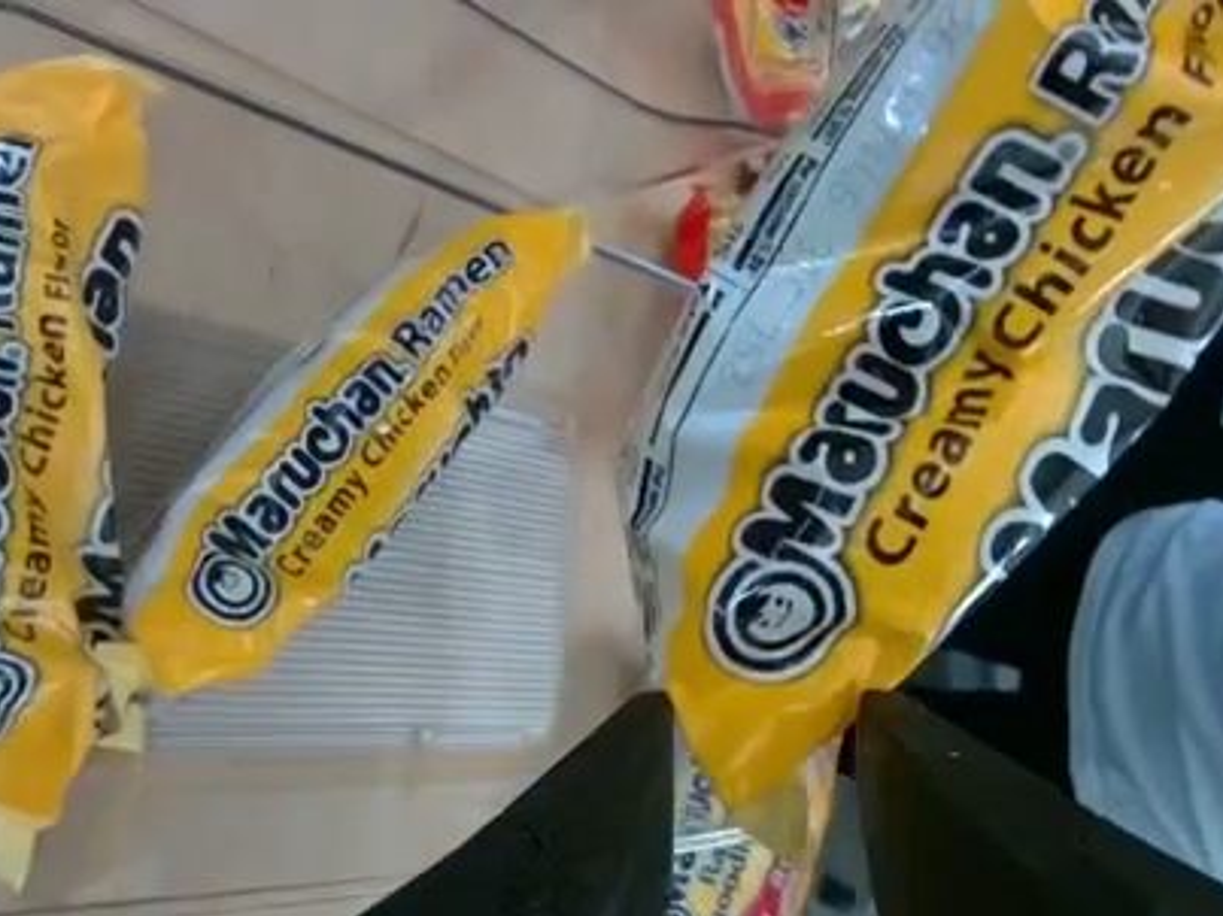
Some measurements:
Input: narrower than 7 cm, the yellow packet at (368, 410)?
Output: Yes
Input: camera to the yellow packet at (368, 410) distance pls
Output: 7.9 in
